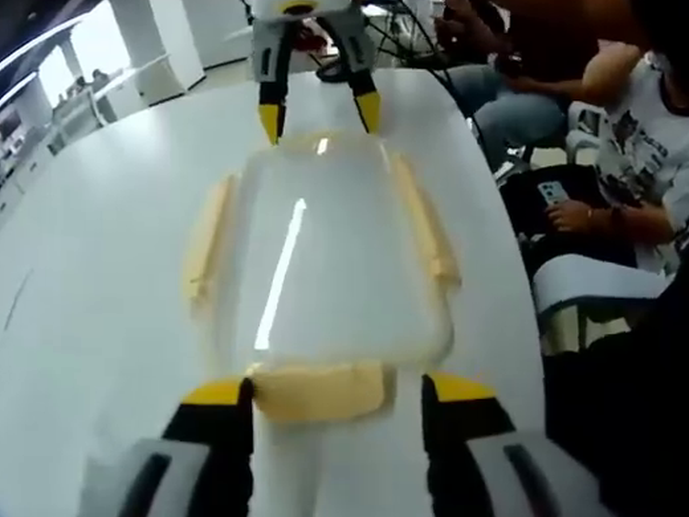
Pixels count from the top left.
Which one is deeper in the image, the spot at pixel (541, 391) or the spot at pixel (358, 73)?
spot at pixel (358, 73)

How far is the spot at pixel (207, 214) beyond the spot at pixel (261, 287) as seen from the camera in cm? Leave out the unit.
4.2

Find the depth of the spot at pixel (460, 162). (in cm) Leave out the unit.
22.5

